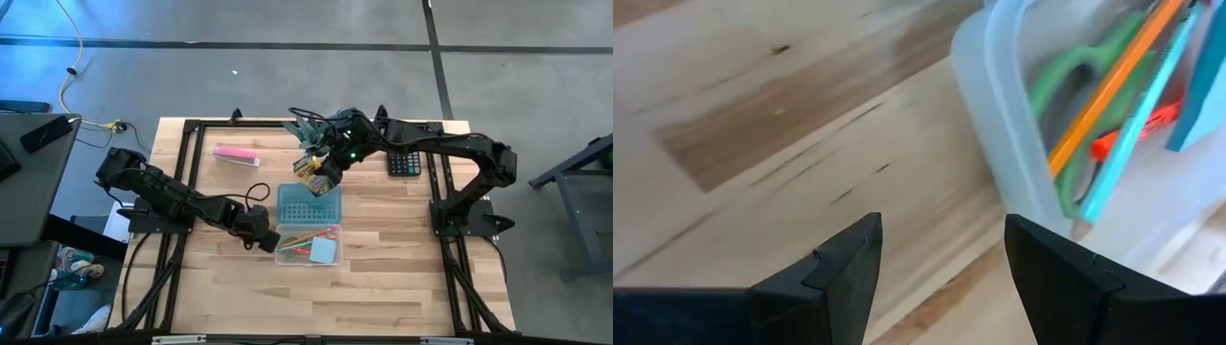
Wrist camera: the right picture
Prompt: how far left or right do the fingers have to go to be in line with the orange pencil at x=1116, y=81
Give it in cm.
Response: right by 7.7

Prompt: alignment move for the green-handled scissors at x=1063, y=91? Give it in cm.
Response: right by 5.4 / up by 4.3

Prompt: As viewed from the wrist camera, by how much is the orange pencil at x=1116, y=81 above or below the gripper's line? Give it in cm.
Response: up by 4.8

